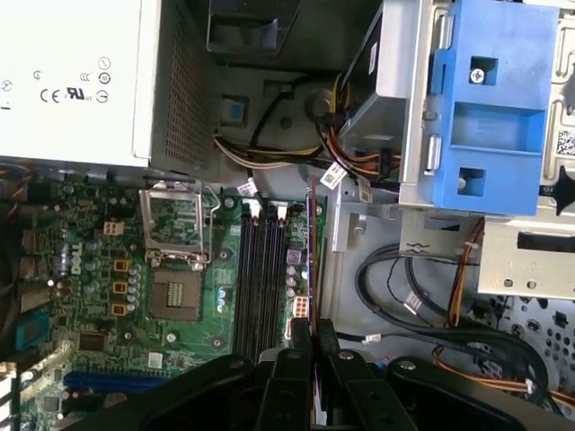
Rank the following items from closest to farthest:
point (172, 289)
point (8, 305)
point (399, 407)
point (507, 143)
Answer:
point (399, 407) → point (507, 143) → point (8, 305) → point (172, 289)

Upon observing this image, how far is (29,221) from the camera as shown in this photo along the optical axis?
0.262 meters

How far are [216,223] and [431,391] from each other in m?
0.221

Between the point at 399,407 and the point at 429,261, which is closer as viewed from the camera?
the point at 399,407

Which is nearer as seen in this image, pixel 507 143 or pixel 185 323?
pixel 507 143

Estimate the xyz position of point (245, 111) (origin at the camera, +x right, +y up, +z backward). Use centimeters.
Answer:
(-3.5, 9.0, -29.5)

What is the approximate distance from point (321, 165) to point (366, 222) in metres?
0.058

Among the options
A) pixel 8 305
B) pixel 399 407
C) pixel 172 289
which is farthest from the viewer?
pixel 172 289

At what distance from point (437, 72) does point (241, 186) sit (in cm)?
18.8

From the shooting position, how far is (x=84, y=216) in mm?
288

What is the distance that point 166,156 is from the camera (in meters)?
0.167

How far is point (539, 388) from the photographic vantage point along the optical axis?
0.226 m

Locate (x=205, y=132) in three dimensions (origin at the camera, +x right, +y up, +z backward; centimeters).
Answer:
(-5.7, 6.0, -24.2)

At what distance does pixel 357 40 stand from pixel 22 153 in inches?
7.18

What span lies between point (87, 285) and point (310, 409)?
0.854ft

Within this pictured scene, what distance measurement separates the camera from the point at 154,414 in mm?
80

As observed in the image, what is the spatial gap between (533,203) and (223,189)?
0.222 m

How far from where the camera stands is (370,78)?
160mm

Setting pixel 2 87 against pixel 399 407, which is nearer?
pixel 399 407

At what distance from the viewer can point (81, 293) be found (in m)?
0.293

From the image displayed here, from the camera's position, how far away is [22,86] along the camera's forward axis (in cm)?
14.5

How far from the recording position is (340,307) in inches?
12.27

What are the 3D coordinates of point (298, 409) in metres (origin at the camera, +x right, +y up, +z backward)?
(0.002, -0.044, -0.082)
